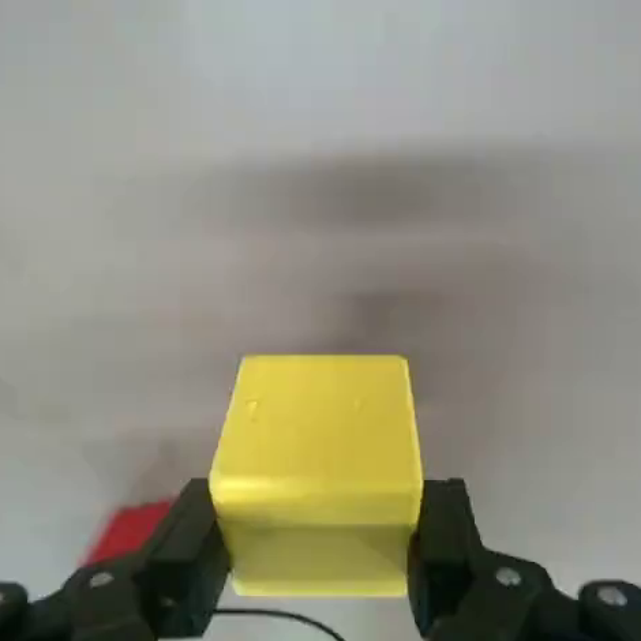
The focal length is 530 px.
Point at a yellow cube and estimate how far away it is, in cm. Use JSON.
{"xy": [317, 480], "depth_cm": 11.5}
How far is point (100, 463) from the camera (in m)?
0.328
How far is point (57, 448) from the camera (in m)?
0.324
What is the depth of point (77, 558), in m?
0.368
